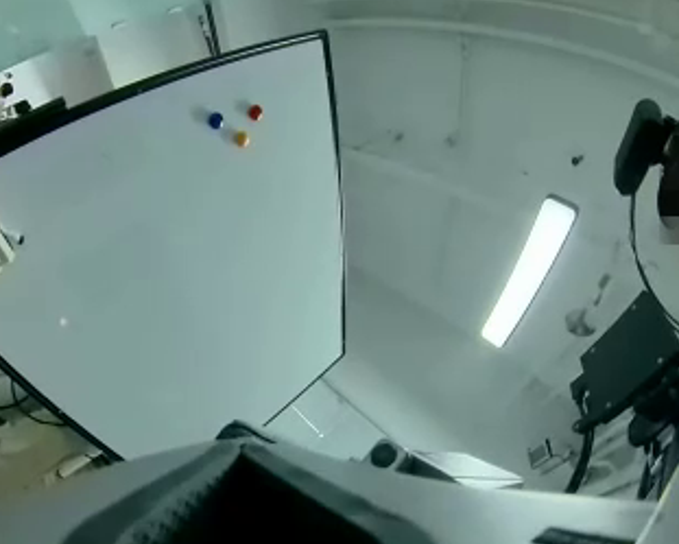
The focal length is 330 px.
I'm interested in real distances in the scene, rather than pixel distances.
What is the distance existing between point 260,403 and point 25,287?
2.807ft

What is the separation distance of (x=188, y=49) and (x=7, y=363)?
3.87 m

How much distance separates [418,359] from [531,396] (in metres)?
1.25

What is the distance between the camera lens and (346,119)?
9.896 ft

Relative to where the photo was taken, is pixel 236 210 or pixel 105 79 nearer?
pixel 236 210

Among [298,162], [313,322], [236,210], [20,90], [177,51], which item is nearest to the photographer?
[236,210]

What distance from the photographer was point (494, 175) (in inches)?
97.64

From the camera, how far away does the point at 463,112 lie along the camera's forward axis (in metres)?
2.33

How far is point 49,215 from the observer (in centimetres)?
36.1

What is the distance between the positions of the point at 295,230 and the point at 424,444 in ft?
10.28

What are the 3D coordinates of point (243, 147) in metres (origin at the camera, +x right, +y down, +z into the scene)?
(-0.180, -0.250, 0.612)

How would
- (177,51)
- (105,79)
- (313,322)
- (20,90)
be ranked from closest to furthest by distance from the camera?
(313,322) < (20,90) < (105,79) < (177,51)

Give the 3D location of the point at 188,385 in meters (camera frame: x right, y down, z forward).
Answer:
(-0.372, 0.296, 0.751)

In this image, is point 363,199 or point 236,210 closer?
point 236,210

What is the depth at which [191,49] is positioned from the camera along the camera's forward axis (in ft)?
9.87

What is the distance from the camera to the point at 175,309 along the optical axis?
628mm

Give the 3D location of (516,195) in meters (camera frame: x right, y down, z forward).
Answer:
(1.331, -0.556, 2.451)

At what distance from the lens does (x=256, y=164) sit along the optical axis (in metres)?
0.66

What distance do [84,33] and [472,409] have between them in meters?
4.23

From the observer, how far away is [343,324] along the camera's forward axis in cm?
128.5

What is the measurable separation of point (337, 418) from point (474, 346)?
1643mm

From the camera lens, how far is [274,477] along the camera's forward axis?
3.17 inches

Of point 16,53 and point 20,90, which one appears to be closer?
point 16,53
